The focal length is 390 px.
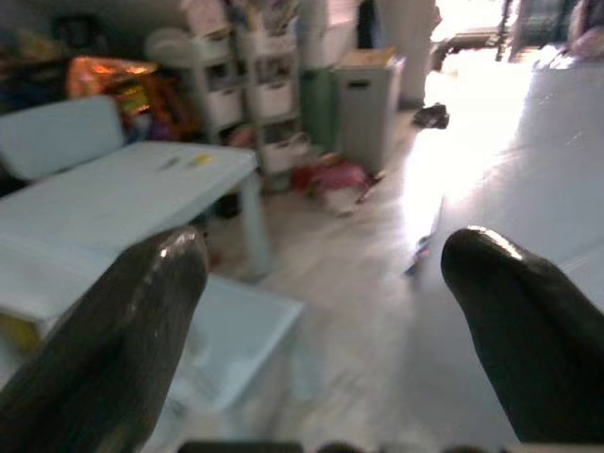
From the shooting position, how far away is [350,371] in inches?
39.05

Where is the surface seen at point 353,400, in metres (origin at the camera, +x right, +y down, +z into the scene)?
(0.117, 0.421, 0.925)

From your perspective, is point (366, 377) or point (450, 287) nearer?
point (450, 287)

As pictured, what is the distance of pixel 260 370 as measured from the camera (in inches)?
28.38

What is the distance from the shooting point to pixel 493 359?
3.24 inches

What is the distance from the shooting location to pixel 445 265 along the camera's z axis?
10.4 cm

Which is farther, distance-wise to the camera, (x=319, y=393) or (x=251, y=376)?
(x=319, y=393)

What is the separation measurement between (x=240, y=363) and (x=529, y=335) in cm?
70.8

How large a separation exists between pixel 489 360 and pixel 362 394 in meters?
0.941

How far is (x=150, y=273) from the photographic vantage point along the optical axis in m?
0.073

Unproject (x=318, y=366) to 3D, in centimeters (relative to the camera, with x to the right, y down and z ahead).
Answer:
(3.5, 37.1, 101.2)

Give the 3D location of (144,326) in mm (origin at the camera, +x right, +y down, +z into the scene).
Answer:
(-28, 18, 68)

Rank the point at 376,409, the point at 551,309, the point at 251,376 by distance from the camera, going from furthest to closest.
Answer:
1. the point at 376,409
2. the point at 251,376
3. the point at 551,309

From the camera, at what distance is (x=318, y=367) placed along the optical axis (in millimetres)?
1010

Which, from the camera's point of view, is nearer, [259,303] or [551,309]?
[551,309]

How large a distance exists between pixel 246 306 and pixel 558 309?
2.675ft

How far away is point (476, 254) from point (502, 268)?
1.0 centimetres

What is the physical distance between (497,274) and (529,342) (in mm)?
16

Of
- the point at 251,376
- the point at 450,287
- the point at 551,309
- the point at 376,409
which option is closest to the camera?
the point at 551,309

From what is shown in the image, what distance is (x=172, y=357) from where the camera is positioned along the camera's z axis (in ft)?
0.268

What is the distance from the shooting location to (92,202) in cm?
94.8

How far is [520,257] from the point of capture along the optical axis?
7.9 cm
